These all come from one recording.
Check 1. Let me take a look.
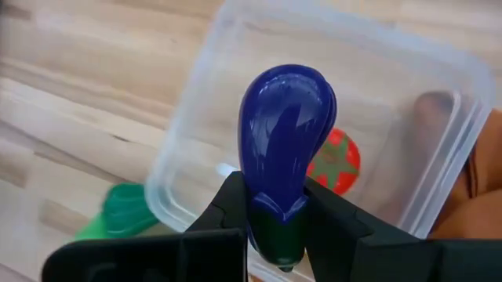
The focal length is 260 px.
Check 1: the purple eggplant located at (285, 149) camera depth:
9.0 centimeters.
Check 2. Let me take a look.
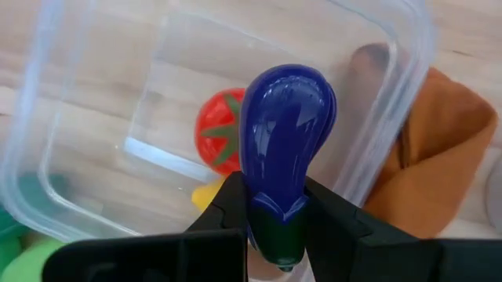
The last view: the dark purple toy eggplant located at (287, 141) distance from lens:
8.6 centimeters.
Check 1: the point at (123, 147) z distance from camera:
26.3 centimeters.
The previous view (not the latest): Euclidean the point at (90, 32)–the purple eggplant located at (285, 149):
28.9 centimeters.
